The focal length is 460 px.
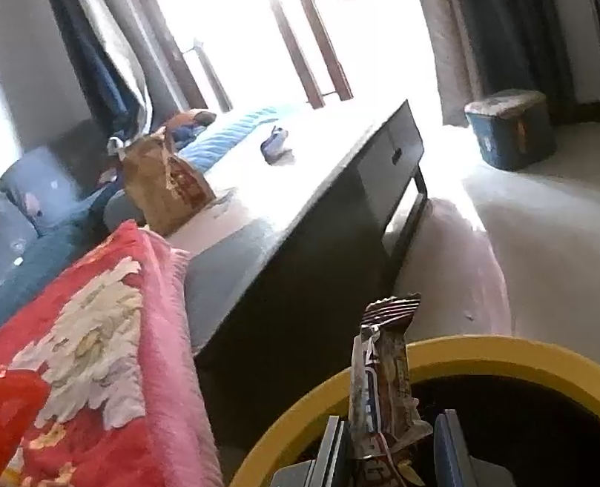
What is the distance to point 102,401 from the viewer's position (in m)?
0.318

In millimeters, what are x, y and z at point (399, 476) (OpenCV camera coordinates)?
(23, 56, 98)

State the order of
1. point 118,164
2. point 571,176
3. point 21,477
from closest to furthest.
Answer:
point 21,477, point 571,176, point 118,164

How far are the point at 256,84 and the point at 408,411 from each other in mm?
2855

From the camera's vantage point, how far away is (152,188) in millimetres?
1146

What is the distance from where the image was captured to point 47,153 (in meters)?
2.881

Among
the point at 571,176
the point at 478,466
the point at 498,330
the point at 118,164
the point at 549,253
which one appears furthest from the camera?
the point at 118,164

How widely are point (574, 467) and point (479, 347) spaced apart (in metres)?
0.106

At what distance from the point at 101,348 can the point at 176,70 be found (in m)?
2.782

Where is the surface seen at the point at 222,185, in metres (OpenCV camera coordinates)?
(-0.233, -0.175, 1.349)

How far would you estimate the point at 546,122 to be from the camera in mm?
1540

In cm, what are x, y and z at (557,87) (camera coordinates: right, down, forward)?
(103.4, -70.7, 164.0)

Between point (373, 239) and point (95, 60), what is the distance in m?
2.346

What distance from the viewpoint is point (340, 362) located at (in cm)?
98.5

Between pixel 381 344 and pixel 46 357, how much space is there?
1.538 feet

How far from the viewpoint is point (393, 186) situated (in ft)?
4.419

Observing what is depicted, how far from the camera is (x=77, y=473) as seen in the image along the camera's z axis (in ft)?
0.857

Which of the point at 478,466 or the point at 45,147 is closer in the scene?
the point at 478,466

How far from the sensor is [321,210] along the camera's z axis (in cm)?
94.8

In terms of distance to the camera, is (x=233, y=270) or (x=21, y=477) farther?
(x=233, y=270)

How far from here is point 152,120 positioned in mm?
2778

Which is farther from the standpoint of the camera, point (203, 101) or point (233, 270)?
point (203, 101)

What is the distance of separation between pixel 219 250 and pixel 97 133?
2.626 meters
